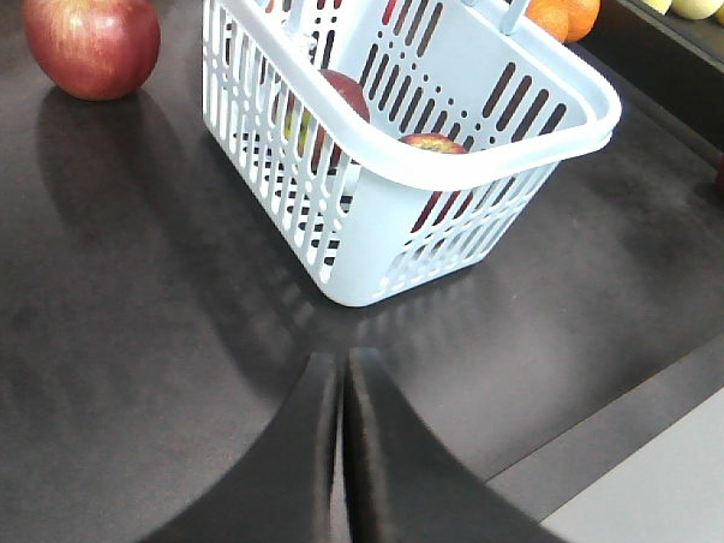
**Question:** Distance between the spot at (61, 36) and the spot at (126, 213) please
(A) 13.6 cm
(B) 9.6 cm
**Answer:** (A) 13.6 cm

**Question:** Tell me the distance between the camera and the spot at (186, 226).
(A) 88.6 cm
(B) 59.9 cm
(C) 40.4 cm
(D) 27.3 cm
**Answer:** (C) 40.4 cm

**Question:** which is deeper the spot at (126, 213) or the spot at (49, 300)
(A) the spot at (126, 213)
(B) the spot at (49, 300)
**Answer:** (A) the spot at (126, 213)

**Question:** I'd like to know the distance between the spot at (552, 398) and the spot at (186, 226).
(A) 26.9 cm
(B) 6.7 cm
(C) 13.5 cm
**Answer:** (A) 26.9 cm

